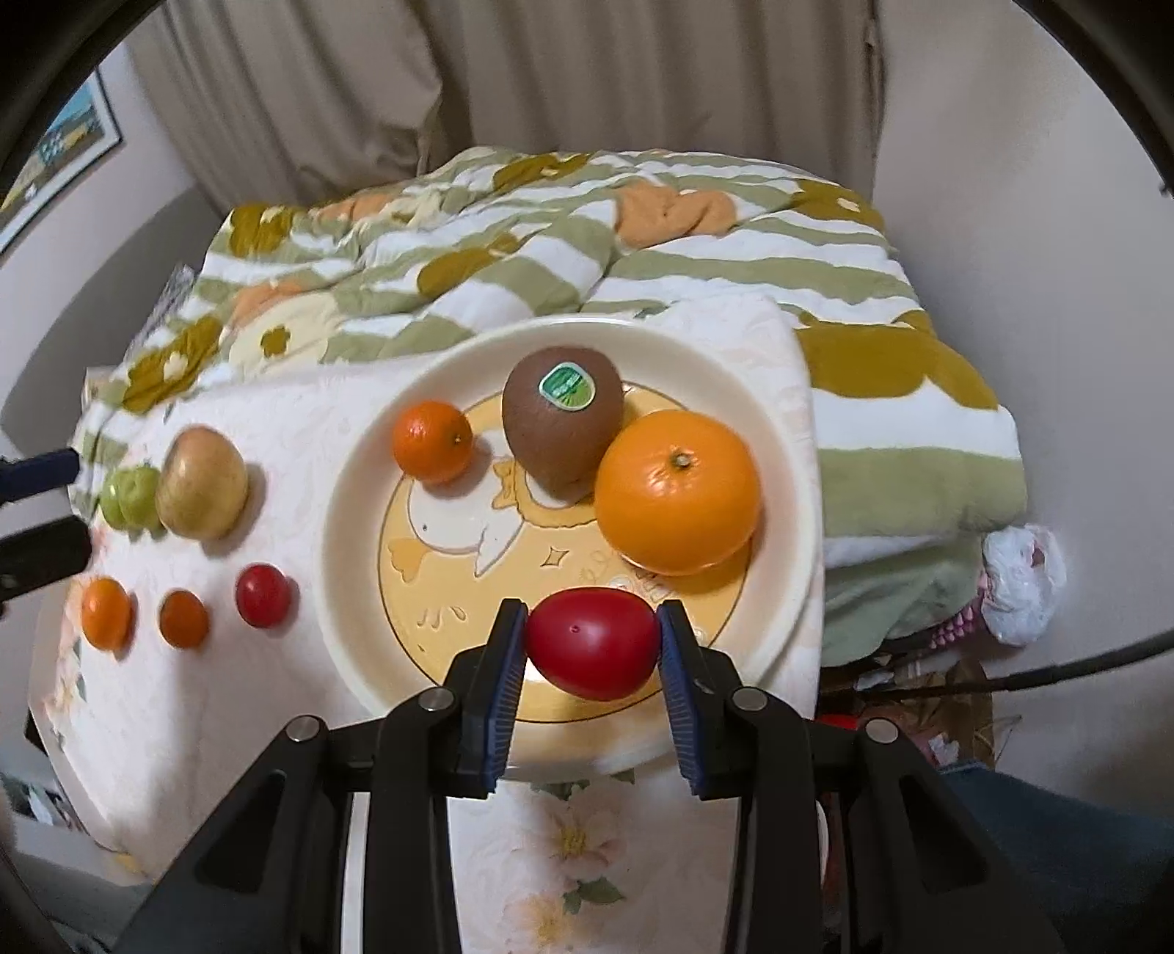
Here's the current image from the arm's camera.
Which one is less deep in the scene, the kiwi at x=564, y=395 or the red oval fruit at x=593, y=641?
red oval fruit
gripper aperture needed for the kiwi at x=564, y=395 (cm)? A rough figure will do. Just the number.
5
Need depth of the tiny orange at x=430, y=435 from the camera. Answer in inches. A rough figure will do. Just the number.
7
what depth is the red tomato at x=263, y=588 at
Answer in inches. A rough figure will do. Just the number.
7
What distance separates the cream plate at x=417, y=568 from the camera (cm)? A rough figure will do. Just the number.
19
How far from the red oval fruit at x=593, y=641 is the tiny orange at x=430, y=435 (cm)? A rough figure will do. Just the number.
12
